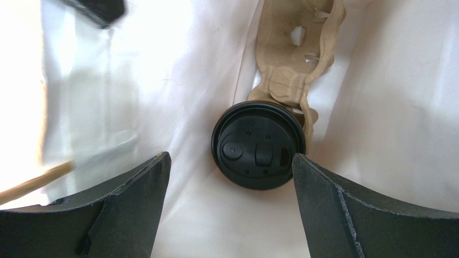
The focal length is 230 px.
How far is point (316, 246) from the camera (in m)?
0.11
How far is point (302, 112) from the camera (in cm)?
24.6
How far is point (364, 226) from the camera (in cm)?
6.9
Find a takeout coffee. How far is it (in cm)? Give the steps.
Pixel: (258, 145)
Edges: (236, 183), (279, 105)
Size in the image = sqrt((279 - 236)**2 + (183 - 105)**2) = 89 px
True size ~ 7.9 cm
Depth = focal length * true size / size in the image = 230 * 7.9 / 89 = 20.4 cm
